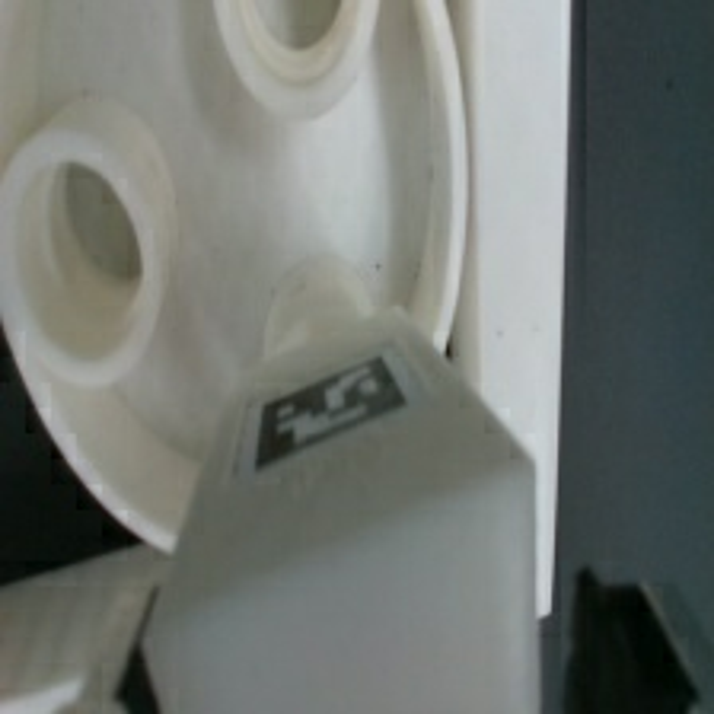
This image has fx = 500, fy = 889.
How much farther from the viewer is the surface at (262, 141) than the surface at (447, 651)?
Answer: 7.4 cm
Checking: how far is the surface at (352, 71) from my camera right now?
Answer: 10.0 cm
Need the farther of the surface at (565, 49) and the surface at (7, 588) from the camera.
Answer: the surface at (7, 588)
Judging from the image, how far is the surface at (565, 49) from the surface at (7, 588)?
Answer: 17.7 cm
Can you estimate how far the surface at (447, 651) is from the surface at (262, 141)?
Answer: 9.3 cm
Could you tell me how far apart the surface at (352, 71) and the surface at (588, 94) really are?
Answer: 7.7 cm
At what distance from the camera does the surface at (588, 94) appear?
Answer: 14.1 cm
